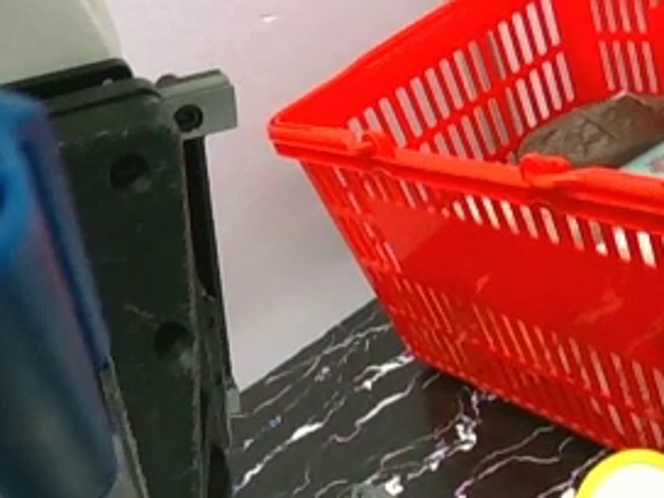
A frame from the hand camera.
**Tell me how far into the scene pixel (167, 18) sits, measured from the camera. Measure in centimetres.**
Roughly 83.5cm

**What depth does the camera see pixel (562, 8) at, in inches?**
Roughly 33.6in

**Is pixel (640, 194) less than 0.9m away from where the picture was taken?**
Yep

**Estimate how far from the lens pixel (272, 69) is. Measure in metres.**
Roughly 0.894m

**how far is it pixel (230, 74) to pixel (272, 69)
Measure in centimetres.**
Roughly 4.1cm

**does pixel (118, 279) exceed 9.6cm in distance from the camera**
Yep

